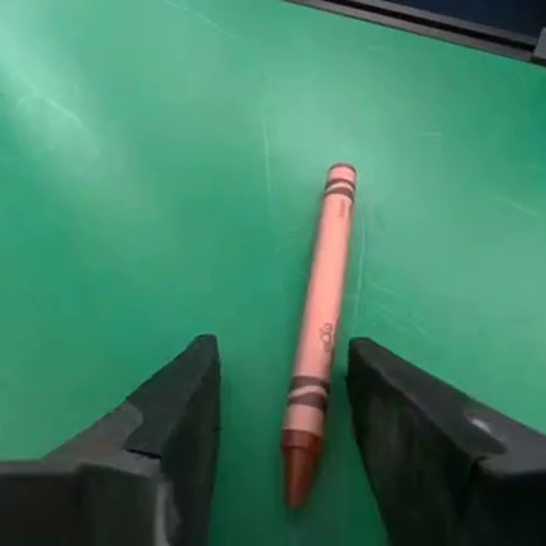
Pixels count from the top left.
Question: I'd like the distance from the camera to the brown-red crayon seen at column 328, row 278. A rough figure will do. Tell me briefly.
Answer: Around 12 cm.

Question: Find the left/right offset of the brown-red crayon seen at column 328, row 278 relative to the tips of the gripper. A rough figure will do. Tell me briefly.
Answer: Close to 1 cm to the right.

